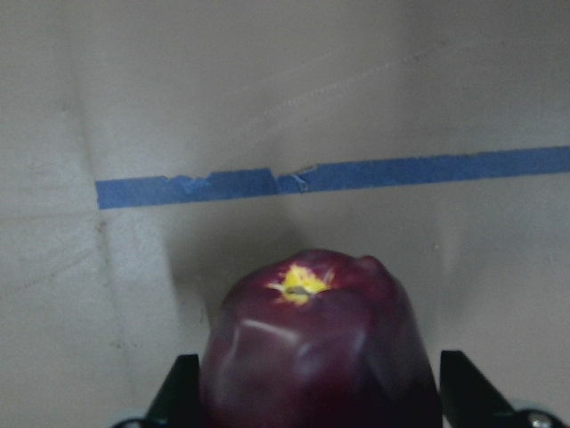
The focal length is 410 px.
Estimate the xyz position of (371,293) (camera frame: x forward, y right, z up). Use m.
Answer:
(0.143, 0.029, -0.028)

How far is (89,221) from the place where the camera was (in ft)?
0.47

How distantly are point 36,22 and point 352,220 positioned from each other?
120 mm

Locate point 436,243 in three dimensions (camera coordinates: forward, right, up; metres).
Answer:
(0.158, 0.057, -0.011)

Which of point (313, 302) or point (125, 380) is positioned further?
point (125, 380)

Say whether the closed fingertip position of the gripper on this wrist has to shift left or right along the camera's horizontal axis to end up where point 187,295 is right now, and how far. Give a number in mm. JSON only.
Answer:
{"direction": "left", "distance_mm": 49}

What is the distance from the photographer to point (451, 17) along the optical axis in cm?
13.4

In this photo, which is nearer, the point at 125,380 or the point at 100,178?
the point at 100,178

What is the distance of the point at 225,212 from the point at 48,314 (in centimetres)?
7.7

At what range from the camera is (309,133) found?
141 mm

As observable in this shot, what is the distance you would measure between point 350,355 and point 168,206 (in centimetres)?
7.8

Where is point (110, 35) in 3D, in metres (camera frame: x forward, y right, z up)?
(0.127, -0.054, 0.055)

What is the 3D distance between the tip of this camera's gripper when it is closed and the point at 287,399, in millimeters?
37

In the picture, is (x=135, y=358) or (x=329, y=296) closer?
(x=329, y=296)

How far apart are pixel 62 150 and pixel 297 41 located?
3.32 inches

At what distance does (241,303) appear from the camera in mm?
138

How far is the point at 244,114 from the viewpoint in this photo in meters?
0.14

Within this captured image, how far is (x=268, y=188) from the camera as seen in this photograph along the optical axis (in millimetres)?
146

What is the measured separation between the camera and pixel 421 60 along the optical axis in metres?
0.14

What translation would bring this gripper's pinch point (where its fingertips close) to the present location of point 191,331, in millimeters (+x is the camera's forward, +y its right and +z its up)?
(0, -49, 12)

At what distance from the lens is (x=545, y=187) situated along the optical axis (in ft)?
0.51

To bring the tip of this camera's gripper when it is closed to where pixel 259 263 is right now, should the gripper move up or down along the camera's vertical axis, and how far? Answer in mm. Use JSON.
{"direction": "up", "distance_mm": 39}

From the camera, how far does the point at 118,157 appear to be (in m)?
0.14

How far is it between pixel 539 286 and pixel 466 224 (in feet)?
0.15

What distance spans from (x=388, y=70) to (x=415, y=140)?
1.01 inches
